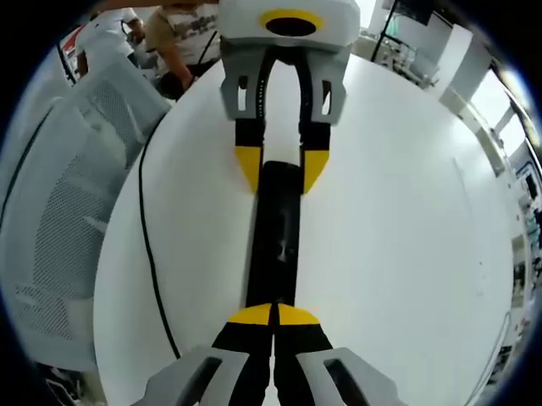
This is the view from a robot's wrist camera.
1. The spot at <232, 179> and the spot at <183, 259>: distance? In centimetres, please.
Approx. 9.1 cm.
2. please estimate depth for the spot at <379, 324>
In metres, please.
Approx. 0.131 m.
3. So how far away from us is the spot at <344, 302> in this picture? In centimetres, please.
Approx. 13.9 cm.
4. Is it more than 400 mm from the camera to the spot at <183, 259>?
Nope.
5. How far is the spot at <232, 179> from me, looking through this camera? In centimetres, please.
Approx. 17.5 cm.
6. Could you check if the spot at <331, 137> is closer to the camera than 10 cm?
Nope.
